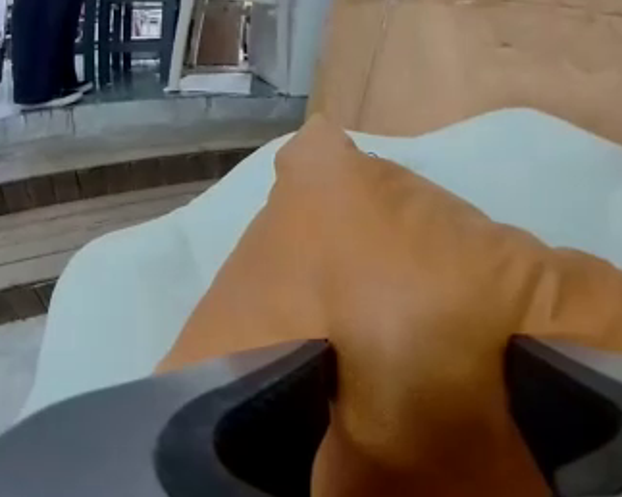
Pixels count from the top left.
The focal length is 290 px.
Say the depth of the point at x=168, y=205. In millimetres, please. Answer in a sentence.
The depth of the point at x=168, y=205 is 921 mm.
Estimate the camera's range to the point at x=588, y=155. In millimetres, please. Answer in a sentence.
From the viewpoint of this photo, the point at x=588, y=155 is 205 mm away.
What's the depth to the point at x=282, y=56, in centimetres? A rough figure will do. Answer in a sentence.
The point at x=282, y=56 lies at roughly 126 cm from the camera.
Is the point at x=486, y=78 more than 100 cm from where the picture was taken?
Nope
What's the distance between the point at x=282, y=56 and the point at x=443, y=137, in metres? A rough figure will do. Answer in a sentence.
The point at x=443, y=137 lies at a distance from the point at x=282, y=56 of about 1.29 m.
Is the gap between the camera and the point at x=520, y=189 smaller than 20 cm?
Nope
